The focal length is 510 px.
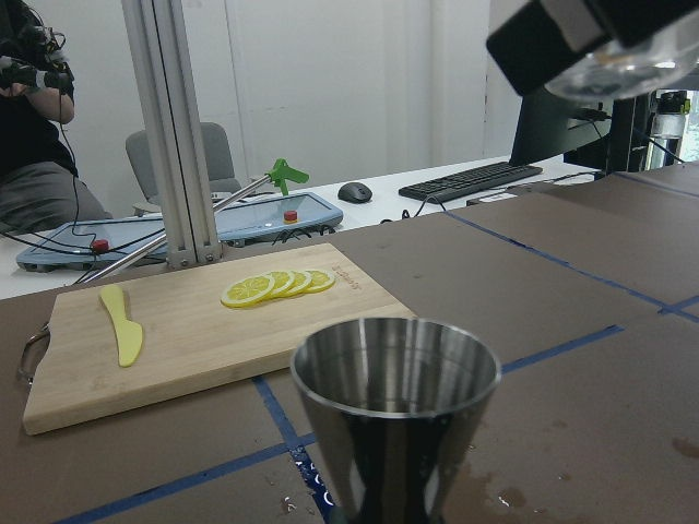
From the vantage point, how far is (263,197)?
130.9 centimetres

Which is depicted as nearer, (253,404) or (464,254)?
(253,404)

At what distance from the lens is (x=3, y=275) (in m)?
0.963

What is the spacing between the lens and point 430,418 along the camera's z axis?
0.406ft

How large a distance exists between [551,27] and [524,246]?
0.583 m

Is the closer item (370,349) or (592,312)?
(370,349)

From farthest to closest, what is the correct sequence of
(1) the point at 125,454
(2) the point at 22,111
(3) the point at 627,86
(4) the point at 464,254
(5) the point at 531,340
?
(2) the point at 22,111 > (4) the point at 464,254 > (5) the point at 531,340 > (1) the point at 125,454 > (3) the point at 627,86

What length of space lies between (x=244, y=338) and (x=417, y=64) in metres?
2.534

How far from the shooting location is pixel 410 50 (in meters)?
2.654

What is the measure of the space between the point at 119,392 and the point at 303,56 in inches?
96.97

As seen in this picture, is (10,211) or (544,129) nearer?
(544,129)

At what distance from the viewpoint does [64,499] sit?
12.56 inches

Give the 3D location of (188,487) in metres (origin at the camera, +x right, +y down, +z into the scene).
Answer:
(-0.103, 0.142, 0.323)

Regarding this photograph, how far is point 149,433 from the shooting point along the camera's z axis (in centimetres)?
37.2

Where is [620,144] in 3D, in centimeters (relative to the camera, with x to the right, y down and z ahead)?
(57.4, -25.5, 107.5)

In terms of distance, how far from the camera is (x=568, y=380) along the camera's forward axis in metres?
0.406

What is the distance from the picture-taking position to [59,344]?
464 mm

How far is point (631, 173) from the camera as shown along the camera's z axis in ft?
3.365

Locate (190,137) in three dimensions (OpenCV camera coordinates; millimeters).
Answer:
(-191, -153, 608)

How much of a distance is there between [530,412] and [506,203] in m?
0.554

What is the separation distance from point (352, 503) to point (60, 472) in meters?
0.290

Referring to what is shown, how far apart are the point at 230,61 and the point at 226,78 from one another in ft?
0.257

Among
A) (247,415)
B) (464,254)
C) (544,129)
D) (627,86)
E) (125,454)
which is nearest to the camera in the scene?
(627,86)
